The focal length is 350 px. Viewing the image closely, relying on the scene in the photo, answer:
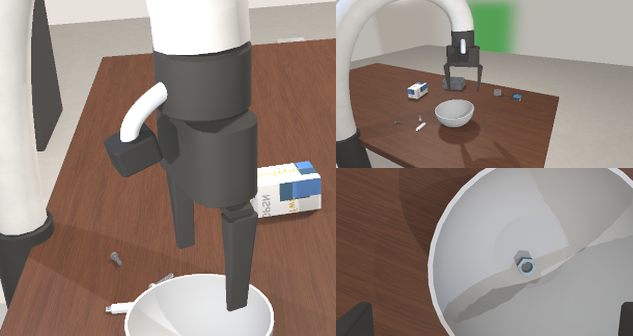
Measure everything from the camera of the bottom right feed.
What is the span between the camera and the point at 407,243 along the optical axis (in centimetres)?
27.0

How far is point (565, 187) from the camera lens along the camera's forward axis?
248mm

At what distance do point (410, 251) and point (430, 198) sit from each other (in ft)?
0.15

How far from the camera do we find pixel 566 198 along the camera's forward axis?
0.26 metres

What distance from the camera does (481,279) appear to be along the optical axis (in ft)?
0.89

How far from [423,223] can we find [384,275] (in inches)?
2.06

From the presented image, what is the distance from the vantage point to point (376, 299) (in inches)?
10.93

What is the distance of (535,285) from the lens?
279 millimetres

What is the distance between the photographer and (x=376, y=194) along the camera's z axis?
26.0 cm

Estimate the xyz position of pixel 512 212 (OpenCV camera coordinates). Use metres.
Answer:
(0.021, -0.030, 0.264)

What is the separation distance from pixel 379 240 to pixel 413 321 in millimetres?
70

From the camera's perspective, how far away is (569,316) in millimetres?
268

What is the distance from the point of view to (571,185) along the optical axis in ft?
0.80

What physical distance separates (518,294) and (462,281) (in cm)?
5.0

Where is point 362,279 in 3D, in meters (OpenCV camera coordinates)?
(-0.096, 0.022, 0.274)

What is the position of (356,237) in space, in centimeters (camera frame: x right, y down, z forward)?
(-9.8, -1.1, 26.6)
